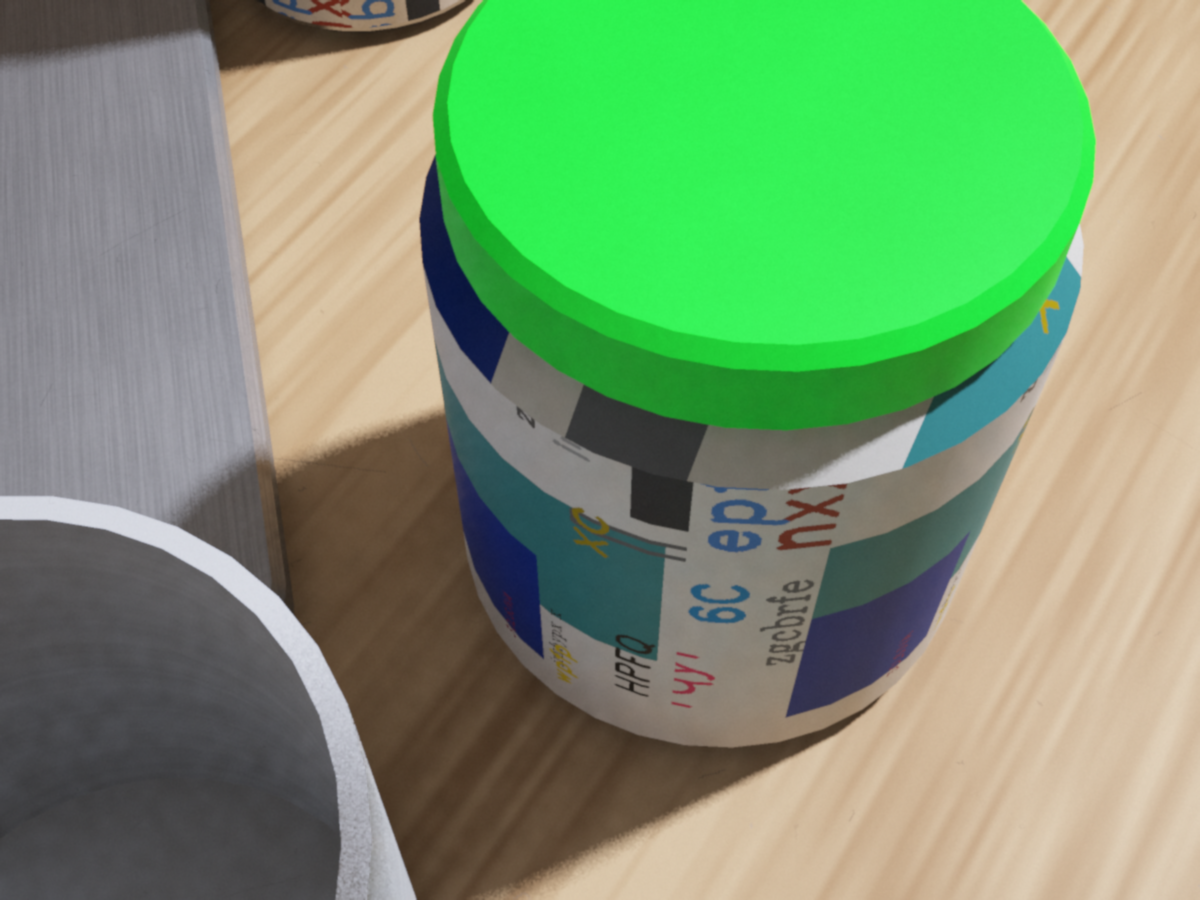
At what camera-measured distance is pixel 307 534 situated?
259 millimetres

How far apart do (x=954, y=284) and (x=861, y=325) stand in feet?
0.039

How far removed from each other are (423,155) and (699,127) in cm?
15.0

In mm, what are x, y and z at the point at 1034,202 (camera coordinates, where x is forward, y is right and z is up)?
(164, 49, 28)

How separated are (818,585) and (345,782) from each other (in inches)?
2.73

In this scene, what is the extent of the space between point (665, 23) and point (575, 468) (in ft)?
0.185

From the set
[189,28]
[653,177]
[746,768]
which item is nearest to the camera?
[653,177]

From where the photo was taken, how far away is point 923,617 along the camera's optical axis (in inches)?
8.55

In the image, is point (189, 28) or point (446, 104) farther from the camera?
point (189, 28)

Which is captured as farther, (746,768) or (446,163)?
(746,768)

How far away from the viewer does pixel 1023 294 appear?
0.159 m

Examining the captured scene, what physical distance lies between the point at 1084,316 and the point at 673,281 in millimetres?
156

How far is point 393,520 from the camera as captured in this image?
0.261 meters

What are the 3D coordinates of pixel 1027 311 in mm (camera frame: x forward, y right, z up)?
(166, 49, 16)

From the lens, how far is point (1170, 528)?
0.260m

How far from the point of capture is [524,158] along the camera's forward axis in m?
0.168

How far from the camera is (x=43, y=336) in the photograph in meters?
0.268

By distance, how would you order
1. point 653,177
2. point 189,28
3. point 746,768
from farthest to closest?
point 189,28 → point 746,768 → point 653,177

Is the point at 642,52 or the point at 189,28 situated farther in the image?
the point at 189,28

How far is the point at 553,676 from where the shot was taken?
0.756 ft

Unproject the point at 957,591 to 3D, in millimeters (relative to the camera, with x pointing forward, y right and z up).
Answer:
(253, 62, -25)

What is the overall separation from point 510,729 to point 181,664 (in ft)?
0.210

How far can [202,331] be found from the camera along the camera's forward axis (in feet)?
0.883
